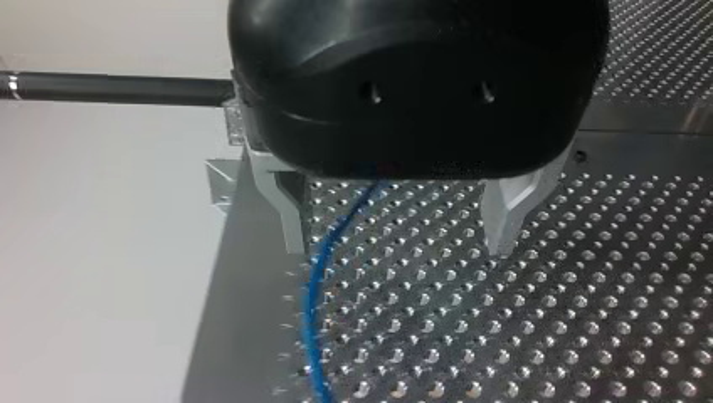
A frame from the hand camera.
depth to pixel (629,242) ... 0.368 m.
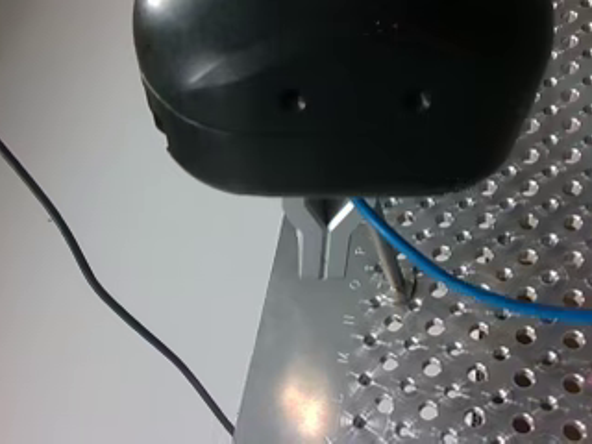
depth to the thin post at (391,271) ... 0.265 m.
